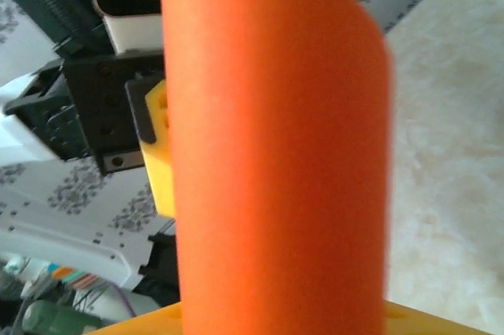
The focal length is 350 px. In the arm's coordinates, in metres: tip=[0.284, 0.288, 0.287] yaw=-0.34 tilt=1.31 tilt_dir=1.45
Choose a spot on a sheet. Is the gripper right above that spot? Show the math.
Sheet: at (275, 186)
Going straight down, the gripper lands: below the picture
Error right in the picture: about 0.034 m
Error up in the picture: about -0.005 m (as if seen from straight overhead; perspective puts the point's pixel above the landing spot)
Picture right, in the arm's axes = (cos(yaw), sin(yaw)) = (cos(-0.34), sin(-0.34)) = (0.943, -0.333)
Picture up, in the arm's axes = (-sin(yaw), cos(yaw)) = (0.333, 0.943)
Move = error right * picture right + error up * picture up = 0.034 * (0.943, -0.333) + (-0.005) * (0.333, 0.943) = (0.030, -0.016) m
Goal = tip + move = (0.284, 0.288) + (0.030, -0.016) = (0.314, 0.272) m
Distance to move = sqrt(0.030^2 + (-0.016)^2) = 0.034 m
Lined up (within 0.02 m)? 0.034 >= 0.02, so no
